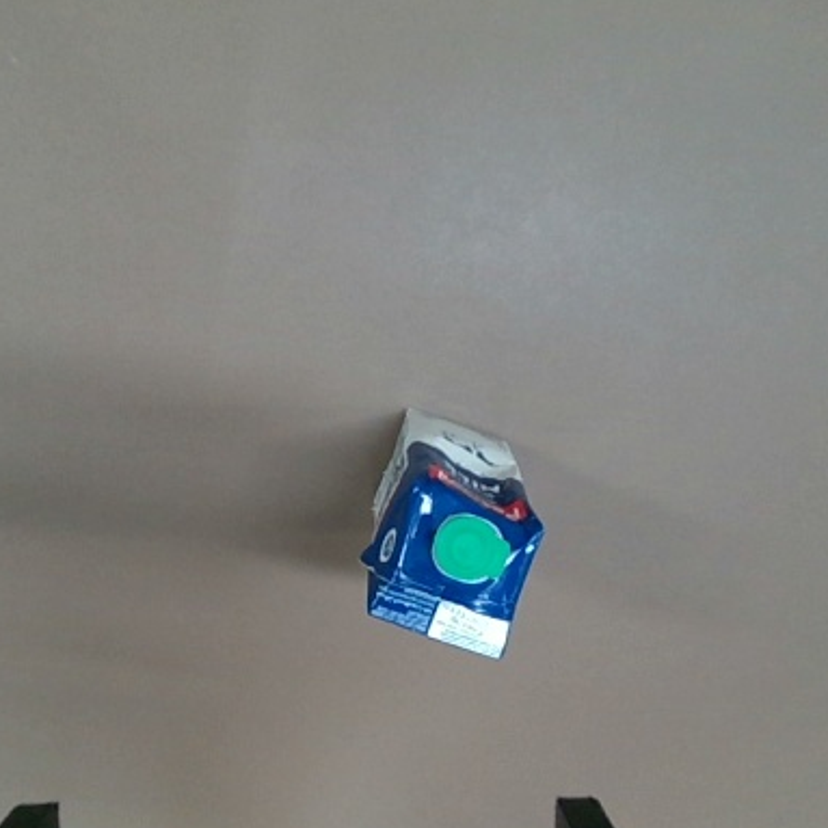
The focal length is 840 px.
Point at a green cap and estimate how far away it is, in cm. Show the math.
Location: (472, 550)
Edges: (436, 532), (504, 566)
Size in the image = sqrt((504 - 436)^2 + (566 - 532)^2) = 76 px
Real size ≈ 3.6 cm
Depth = focal length * real size / size in the image = 840 * 3.6 / 76 = 39.8 cm
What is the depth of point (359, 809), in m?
0.662
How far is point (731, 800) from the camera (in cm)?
66.0
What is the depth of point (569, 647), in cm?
62.8
